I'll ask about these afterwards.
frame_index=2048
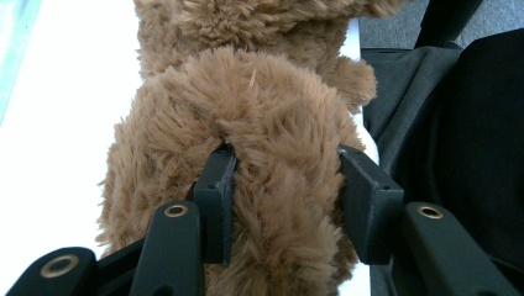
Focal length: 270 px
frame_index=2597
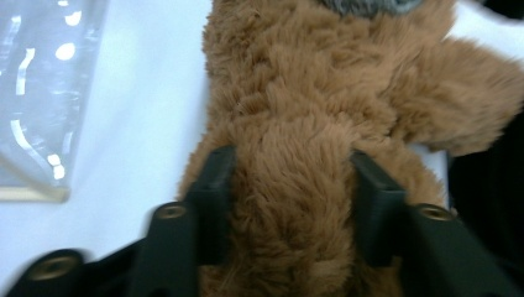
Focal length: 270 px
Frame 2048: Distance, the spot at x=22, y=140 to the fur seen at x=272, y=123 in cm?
24.2 cm
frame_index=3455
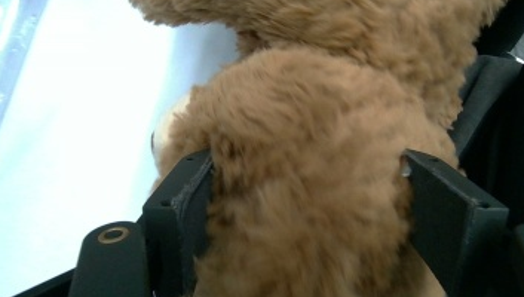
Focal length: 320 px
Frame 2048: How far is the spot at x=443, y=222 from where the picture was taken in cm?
It's roughly 6.1 cm from the lens.
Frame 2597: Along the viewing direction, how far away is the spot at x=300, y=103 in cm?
Roughly 10.5 cm.
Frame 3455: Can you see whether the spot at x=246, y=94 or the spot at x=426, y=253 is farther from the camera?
The spot at x=246, y=94 lies farther out.
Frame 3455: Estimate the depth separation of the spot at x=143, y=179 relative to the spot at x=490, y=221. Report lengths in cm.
Roughly 15.4 cm farther from the camera.
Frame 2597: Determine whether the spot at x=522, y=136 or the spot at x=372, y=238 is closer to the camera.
I'd say the spot at x=372, y=238.
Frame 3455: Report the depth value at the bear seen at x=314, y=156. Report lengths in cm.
The camera is 9.1 cm from the bear seen at x=314, y=156.
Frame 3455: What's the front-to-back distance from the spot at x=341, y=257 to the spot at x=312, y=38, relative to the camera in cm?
The spot at x=312, y=38 sits 4.3 cm further back.
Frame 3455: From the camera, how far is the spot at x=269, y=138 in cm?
Estimated at 9.4 cm.
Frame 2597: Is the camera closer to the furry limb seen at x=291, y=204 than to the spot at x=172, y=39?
yes
